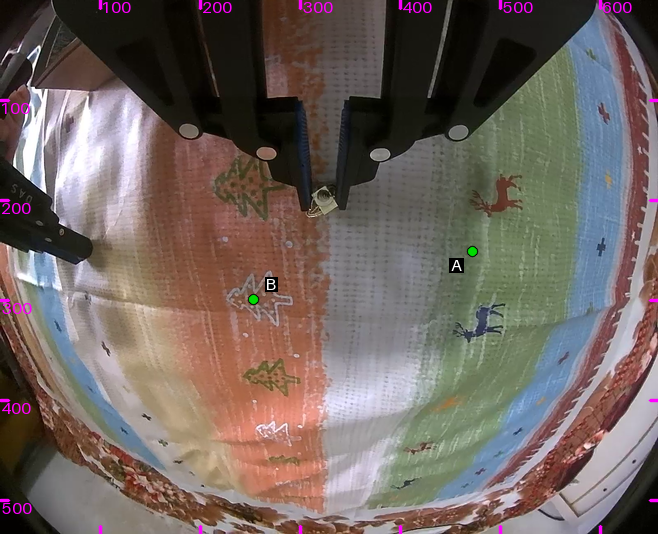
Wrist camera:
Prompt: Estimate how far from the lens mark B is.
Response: 151 mm.

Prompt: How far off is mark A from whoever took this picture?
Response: 126 mm.

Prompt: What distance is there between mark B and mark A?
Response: 134 mm.

